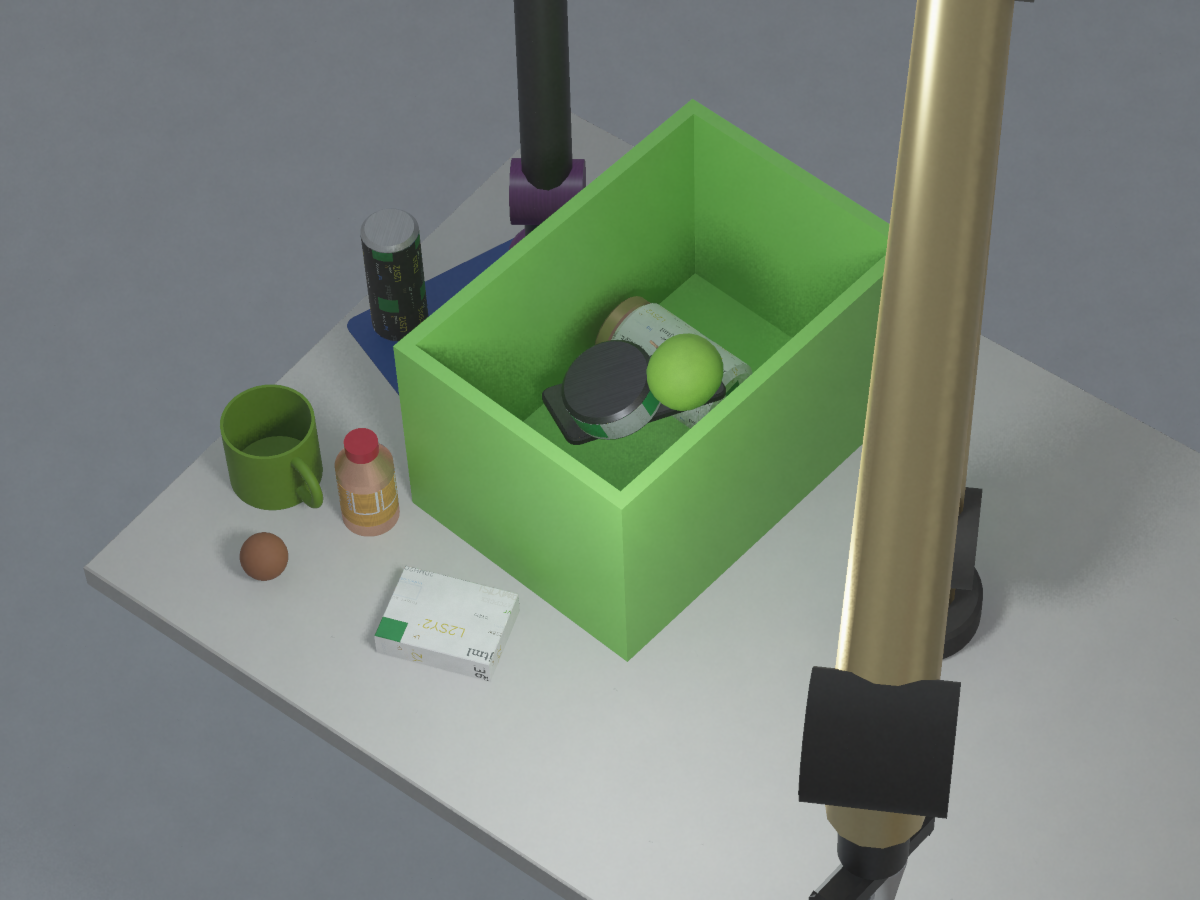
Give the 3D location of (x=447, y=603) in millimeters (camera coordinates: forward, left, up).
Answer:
(2847, 132, -133)

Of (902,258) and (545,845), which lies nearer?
(902,258)

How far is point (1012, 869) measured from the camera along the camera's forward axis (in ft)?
8.859

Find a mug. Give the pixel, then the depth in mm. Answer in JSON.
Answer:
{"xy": [272, 448], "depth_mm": 2984}

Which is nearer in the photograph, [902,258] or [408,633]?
[902,258]

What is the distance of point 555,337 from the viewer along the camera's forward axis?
2957 mm

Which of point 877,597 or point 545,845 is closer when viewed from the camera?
point 877,597

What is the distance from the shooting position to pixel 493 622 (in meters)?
2.833

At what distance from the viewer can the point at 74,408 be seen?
3883 millimetres

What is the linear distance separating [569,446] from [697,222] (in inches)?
9.67

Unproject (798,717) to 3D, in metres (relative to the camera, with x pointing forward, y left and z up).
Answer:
(2.797, -0.169, -0.227)

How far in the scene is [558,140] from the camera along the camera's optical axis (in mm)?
2950

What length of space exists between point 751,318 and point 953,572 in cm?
42.6

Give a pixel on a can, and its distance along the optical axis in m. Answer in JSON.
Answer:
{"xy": [610, 390], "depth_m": 2.831}

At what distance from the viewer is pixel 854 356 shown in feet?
9.360

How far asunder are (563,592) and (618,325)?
27.5cm

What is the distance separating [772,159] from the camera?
2891 millimetres

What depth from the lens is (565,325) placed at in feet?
9.708

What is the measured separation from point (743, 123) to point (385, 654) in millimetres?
1459
